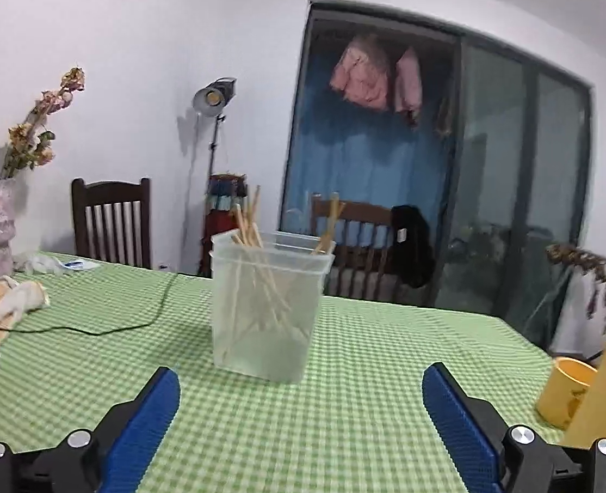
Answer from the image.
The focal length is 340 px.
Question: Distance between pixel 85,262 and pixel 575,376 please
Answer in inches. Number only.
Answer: 43.2

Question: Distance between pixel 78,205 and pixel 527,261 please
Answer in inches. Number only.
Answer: 104.5

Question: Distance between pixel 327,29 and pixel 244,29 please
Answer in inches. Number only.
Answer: 41.2

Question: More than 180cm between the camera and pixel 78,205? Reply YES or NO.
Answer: NO

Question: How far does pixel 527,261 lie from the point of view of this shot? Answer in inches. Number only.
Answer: 82.4

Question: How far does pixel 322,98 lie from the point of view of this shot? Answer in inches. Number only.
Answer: 117.3

